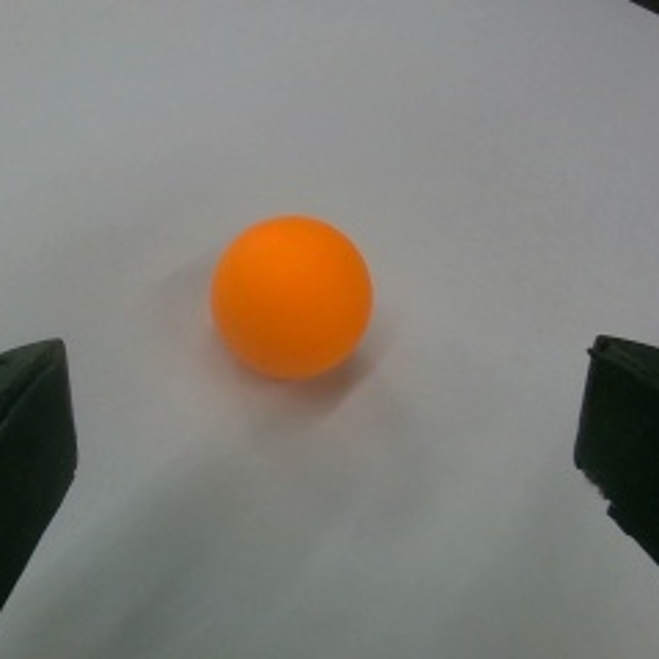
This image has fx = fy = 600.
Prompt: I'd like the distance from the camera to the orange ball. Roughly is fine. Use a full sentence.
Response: Measured from the camera, the orange ball is 13 centimeters away.

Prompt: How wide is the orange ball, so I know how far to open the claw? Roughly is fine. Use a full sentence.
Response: For the orange ball, the width is 4 centimeters.

